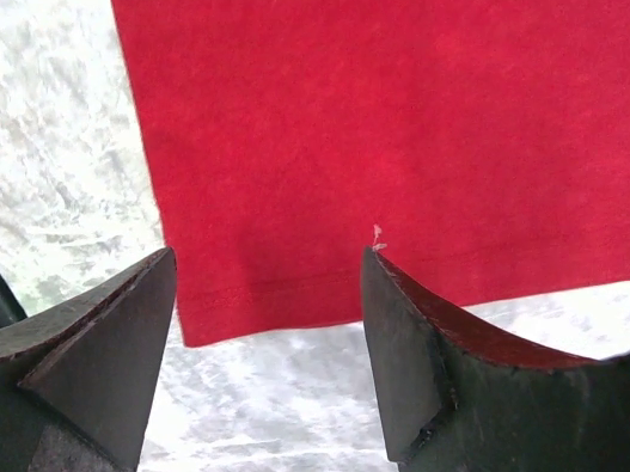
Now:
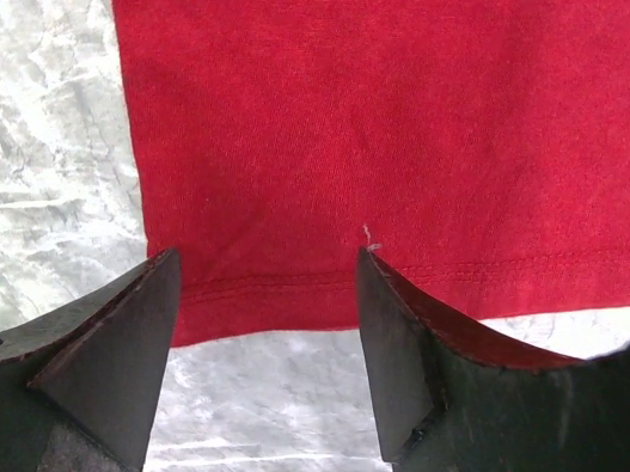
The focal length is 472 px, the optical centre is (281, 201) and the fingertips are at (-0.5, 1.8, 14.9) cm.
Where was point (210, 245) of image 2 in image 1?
[215, 261]
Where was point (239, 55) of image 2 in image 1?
[221, 120]
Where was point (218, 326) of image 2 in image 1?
[230, 329]
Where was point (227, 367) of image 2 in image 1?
[243, 367]
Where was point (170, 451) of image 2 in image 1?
[204, 450]
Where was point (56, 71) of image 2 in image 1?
[99, 144]
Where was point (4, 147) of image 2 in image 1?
[66, 201]
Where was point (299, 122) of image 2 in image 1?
[270, 161]
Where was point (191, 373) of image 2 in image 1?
[214, 374]
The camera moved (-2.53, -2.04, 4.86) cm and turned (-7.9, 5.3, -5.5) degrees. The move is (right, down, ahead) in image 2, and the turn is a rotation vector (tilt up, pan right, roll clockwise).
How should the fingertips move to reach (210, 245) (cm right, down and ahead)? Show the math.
Match in image 1: (215, 261)
Lens distortion: small
Without the rotation = (215, 261) rotated by (7.9, -5.3, 5.5) degrees = (168, 187)
Disparity in y = 187 − 245 = -58 px
Pixels from centre = 187 − 201 = -14 px
Depth = (focal length × move down − pixels from centre × move ahead) ÷ disparity = (472 × (-2.04) − (-14) × 4.86) ÷ (-58) = (-962.88 − (-68.04)) ÷ (-58) = -894.84 ÷ (-58) = 15.4 cm
Right of the camera = (x − centre x) × depth ÷ focal length = (210 − 281) × 15.4 ÷ 472 = -2.3 cm
Down from the camera = (y − centre y) × depth ÷ focal length = (245 − 201) × 15.4 ÷ 472 = 1.4 cm
Offset = (right, down, depth) − fingertips = (-2.3, 1.4, 15.4) − (-0.5, 1.8, 14.9) = (-1.8, -0.4, 0.5) cm
Would the fingertips close on that exact spot? maybe
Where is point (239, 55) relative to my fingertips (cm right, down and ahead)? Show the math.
Match in image 1: (221, 120)
Lens distortion: small
Without the rotation = (221, 120) rotated by (7.9, -5.3, 5.5) degrees = (185, 41)
Disparity in x = 185 − 239 = -54 px
Pixels from centre = 185 − 281 = -96 px
Depth = (focal length × move right − pixels from centre × move ahead) ÷ disparity = (472 × (-2.53) − (-96) × 4.86) ÷ (-54) = (-1194.16 − (-466.56)) ÷ (-54) = -727.6 ÷ (-54) = 13.5 cm
Right of the camera = (x − centre x) × depth ÷ focal length = (239 − 281) × 13.5 ÷ 472 = -1.2 cm
Down from the camera = (y − centre y) × depth ÷ focal length = (55 − 201) × 13.5 ÷ 472 = -4.2 cm
Offset = (right, down, depth) − fingertips = (-1.2, -4.2, 13.5) − (-0.5, 1.8, 14.9) = (-0.7, -6.0, -1.4) cm
Would the fingertips close on that exact spot? no
